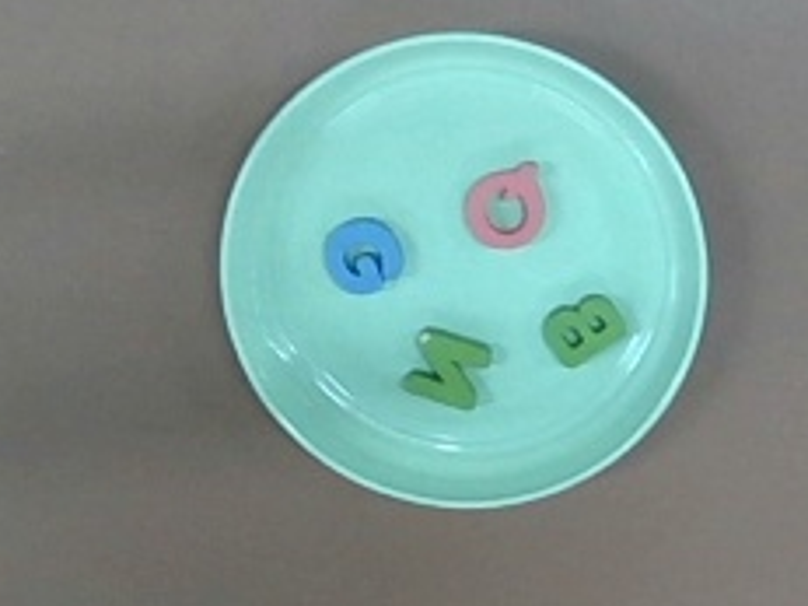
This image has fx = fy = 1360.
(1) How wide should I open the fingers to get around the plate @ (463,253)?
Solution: 19.7 cm.
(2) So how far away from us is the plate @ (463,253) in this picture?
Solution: 57.1 cm.
